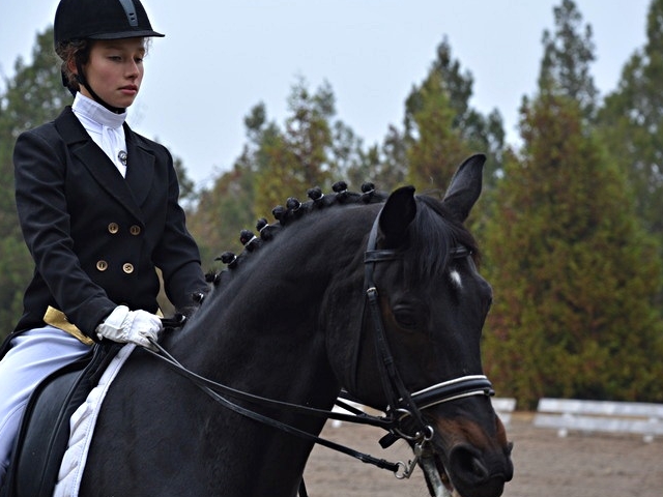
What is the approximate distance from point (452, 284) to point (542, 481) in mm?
9346

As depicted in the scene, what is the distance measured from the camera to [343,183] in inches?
132

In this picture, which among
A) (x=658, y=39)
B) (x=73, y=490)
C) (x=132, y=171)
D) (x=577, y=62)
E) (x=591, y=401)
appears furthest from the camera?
(x=577, y=62)

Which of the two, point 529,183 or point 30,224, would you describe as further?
point 529,183

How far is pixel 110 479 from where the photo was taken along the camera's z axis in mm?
3109

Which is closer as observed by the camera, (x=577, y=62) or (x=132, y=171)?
(x=132, y=171)

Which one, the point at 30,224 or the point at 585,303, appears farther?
the point at 585,303

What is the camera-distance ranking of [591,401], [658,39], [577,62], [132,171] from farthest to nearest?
[577,62], [658,39], [591,401], [132,171]

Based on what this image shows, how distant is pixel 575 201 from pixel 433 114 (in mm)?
4242

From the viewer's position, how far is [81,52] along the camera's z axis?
3673 mm

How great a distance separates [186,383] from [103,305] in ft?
1.23

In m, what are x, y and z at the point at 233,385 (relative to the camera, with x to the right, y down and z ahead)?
(-0.31, 0.44, 3.23)

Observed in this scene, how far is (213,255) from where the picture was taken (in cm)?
3148

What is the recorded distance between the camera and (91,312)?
10.7 feet

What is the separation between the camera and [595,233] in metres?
20.0

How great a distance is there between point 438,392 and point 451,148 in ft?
65.3

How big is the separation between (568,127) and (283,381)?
61.2ft

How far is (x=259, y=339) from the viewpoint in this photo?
322 cm

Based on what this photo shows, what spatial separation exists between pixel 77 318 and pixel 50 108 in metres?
32.1

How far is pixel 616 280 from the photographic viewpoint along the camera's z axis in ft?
65.2

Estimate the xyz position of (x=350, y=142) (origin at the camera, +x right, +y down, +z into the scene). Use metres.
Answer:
(0.89, -4.95, 46.68)

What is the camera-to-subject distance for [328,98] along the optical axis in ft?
142

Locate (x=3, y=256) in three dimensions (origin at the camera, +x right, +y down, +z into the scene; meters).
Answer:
(-10.14, 0.24, 31.13)
